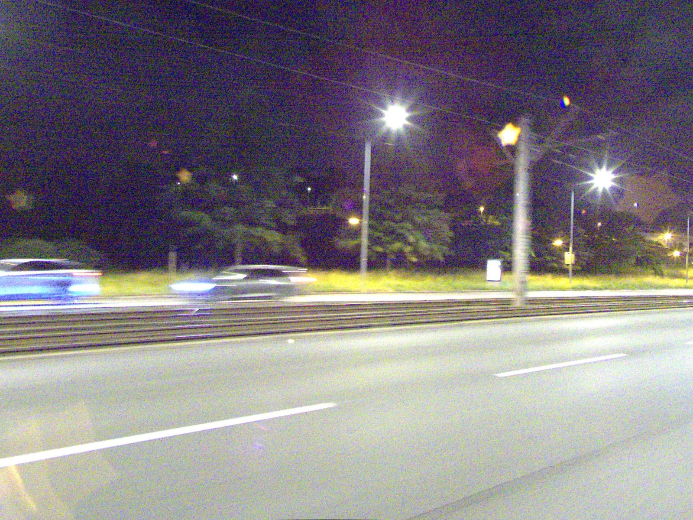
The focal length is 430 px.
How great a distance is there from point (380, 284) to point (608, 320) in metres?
19.9

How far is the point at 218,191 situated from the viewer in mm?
30637

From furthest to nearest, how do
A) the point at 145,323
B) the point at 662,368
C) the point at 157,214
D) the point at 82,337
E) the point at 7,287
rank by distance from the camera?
the point at 157,214 → the point at 7,287 → the point at 145,323 → the point at 82,337 → the point at 662,368

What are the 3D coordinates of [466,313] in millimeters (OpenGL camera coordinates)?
(3263, -1404, -11748)

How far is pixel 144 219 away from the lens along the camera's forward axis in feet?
130

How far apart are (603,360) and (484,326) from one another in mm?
3024

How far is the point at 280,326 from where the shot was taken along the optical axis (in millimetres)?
8671

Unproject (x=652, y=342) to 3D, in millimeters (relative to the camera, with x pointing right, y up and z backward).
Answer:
(5868, -1530, -8408)

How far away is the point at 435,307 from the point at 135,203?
114 ft

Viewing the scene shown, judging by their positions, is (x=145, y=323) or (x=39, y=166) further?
(x=39, y=166)

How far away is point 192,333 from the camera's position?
7.75 m

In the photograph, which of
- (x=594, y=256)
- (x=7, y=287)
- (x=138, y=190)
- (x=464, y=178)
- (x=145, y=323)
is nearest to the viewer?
(x=145, y=323)

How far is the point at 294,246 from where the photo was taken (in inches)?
1461

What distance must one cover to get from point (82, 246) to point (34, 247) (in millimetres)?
4396

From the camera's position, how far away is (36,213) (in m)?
36.6

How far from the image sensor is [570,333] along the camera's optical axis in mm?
8982

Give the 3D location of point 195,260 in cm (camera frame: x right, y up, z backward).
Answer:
(-1655, -1, -4590)

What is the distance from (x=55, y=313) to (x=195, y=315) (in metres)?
3.82

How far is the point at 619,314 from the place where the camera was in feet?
42.1

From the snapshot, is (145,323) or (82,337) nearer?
(82,337)

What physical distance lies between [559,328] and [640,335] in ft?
5.01

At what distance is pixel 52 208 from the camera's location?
38847 millimetres

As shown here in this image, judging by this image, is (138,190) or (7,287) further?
(138,190)
